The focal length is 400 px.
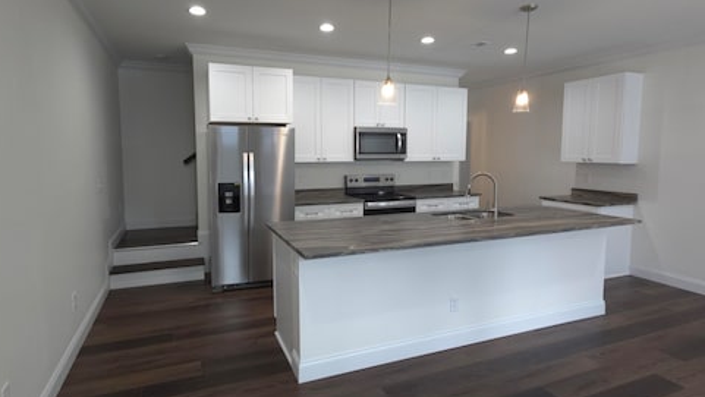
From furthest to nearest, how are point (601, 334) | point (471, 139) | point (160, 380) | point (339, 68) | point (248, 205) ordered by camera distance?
1. point (471, 139)
2. point (339, 68)
3. point (248, 205)
4. point (601, 334)
5. point (160, 380)

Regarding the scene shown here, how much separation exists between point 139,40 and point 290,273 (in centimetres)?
313

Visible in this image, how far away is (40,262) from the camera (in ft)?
6.91

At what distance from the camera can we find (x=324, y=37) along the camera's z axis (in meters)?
3.97

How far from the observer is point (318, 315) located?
2.54m

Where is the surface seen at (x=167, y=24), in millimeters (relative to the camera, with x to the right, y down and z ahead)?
(-1704, -1604, 3495)

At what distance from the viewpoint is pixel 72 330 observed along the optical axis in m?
2.67

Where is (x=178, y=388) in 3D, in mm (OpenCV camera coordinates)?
(-1077, 1167, 2393)

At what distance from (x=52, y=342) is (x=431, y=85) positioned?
497 centimetres

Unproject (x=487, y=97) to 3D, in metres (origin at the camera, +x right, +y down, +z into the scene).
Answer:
(2.31, -1.76, 6.94)

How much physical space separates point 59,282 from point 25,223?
69 cm

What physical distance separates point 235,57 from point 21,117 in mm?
2847

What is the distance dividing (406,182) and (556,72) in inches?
101

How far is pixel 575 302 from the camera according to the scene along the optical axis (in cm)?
355

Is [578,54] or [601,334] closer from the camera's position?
[601,334]

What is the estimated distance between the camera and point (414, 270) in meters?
2.80

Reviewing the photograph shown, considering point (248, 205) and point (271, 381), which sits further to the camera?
point (248, 205)

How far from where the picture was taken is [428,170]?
589 centimetres

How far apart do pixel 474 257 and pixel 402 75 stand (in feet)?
10.6

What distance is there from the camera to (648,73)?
4.61m

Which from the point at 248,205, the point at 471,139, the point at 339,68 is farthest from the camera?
the point at 471,139

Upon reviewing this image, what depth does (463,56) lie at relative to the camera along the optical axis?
16.0ft

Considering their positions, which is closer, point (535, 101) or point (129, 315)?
point (129, 315)
